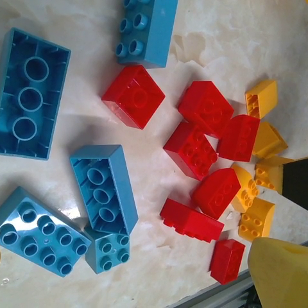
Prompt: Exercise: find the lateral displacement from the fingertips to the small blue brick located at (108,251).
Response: Left: 0.012 m.

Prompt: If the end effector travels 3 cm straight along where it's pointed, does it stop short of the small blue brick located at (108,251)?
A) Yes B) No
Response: A

